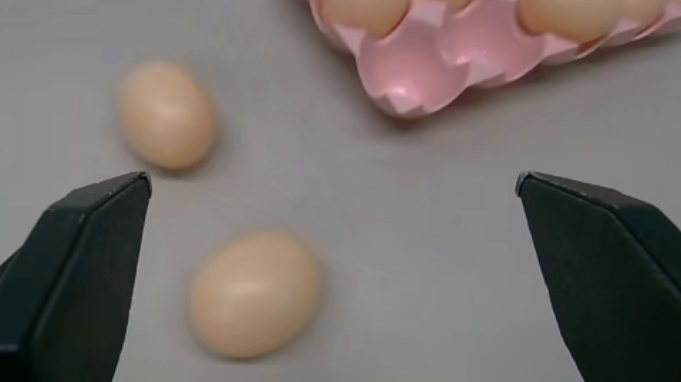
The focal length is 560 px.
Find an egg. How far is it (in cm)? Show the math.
Position in the image: (258, 294)
Edge pixels: (192, 327), (321, 263)
Size in pixels = √((321 − 192)² + (327 − 263)²) = 144 px
Actual size ≈ 4.6 cm
Distance from the camera = focal length × actual size / size in pixels = 560 × 4.6 / 144 = 17.9 cm
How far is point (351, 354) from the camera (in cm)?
18.1
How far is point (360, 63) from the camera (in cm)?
24.3
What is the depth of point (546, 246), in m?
0.10
